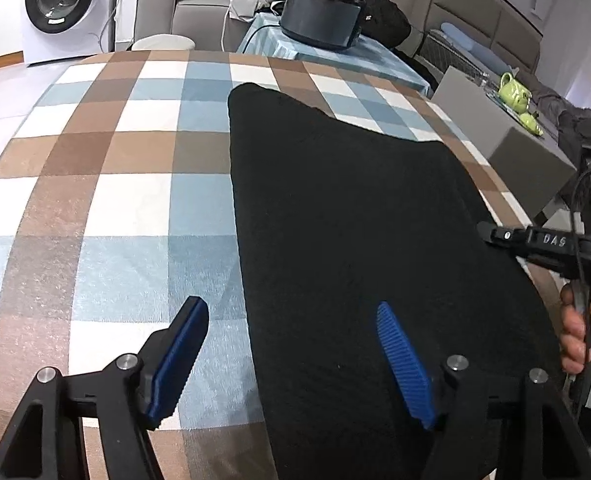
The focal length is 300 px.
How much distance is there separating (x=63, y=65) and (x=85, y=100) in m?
1.75

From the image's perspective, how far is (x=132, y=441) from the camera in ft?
0.16

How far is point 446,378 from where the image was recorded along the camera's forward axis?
0.07 meters

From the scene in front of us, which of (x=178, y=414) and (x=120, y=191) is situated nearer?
(x=178, y=414)

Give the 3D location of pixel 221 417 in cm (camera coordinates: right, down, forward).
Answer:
(-4.6, 11.4, 16.4)

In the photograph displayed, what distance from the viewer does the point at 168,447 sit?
14.1 centimetres

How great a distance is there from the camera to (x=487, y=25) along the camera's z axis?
2.23 m

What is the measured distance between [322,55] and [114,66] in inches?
29.10

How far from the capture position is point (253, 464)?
14.9 centimetres

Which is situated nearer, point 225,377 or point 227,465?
point 227,465

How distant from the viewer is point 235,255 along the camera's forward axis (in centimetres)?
24.0

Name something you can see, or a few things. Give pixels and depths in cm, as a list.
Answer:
- checked tablecloth (116, 190): 24.1 cm

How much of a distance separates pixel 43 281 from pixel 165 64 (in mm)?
408

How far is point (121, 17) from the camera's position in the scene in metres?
1.26

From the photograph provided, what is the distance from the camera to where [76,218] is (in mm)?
211

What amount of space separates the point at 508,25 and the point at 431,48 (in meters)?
1.61

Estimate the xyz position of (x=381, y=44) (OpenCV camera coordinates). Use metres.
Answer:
(0.482, -1.065, 1.351)
